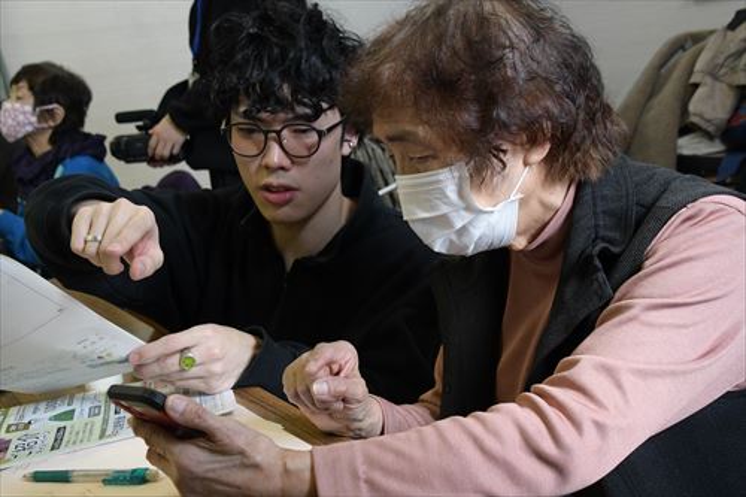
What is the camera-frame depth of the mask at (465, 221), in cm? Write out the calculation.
Edges: (398, 197), (520, 197)
Actual size across the view ≈ 12.0 cm
Apparent size = 520 − 398 = 122 px
Focal length ≈ 930 px
Distance = focal length × actual size / apparent size = 930 × 12.0 / 122 = 91.5 cm
